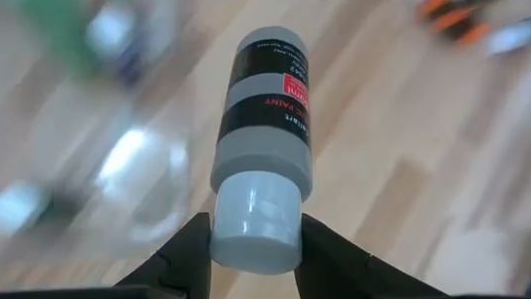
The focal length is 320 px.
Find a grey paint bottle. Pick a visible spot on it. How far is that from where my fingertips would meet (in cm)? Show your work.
Where the fingertips would meet: at (261, 227), depth: about 11.0 cm
Grey paint bottle: at (261, 172), depth: about 9.7 cm
Ahead = object depth - fingertip depth = 9.7 - 11.0 = -1.3 cm
Right of the fingertips: about -0.1 cm
Down from the fingertips: about -1.8 cm
Distance = sqrt(ahead^2 + right^2 + down^2) = sqrt((-1.3)^2 + (-0.1)^2 + (-1.8)^2) = 2.2 cm
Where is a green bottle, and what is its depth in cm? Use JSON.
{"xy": [48, 6], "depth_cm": 22.4}
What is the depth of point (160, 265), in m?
0.07
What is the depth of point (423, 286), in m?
0.06
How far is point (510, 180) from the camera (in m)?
0.42
